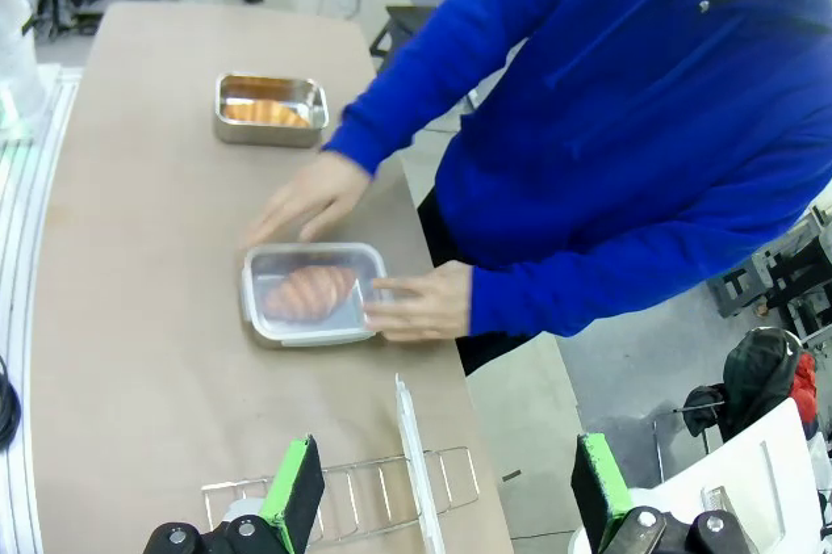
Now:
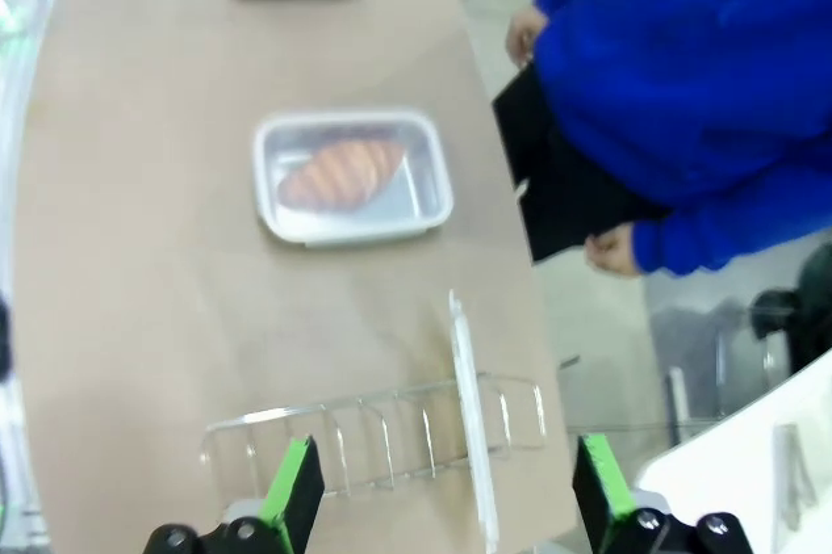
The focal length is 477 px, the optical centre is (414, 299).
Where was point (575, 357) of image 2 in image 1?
[516, 471]
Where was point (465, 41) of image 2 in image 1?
[404, 186]
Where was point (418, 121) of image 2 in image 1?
[368, 251]
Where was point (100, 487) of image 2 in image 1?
[100, 537]
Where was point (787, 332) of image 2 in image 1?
[721, 425]
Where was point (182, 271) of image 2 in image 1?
[180, 361]
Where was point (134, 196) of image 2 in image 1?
[141, 298]
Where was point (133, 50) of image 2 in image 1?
[139, 176]
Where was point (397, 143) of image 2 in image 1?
[351, 268]
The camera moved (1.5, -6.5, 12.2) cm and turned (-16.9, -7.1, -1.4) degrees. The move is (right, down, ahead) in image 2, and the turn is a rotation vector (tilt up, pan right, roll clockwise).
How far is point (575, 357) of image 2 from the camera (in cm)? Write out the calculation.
Same point in image 1: (516, 471)
Lens distortion: too large to triangulate
Estimated depth ≈ 159.5 cm
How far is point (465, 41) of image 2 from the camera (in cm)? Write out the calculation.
Same point in image 1: (404, 186)
Lens distortion: too large to triangulate
Estimated depth ≈ 60.5 cm
